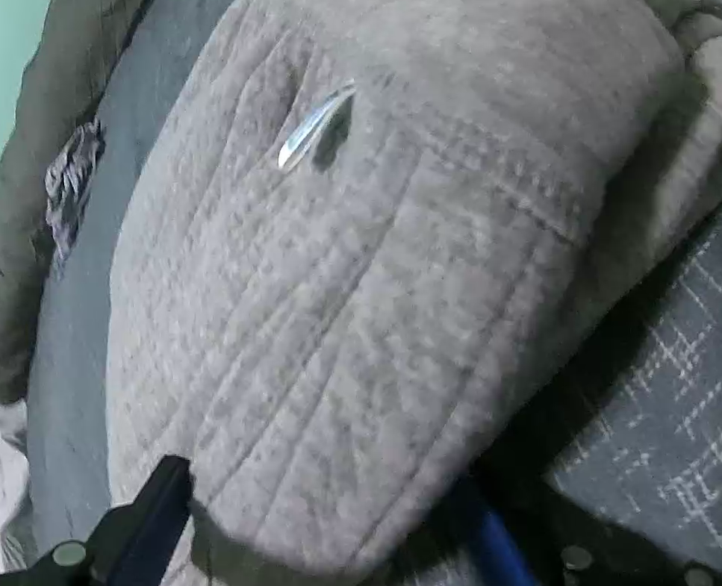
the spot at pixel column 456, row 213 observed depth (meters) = 0.07
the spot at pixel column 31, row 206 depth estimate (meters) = 0.75
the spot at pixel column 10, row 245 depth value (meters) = 0.78
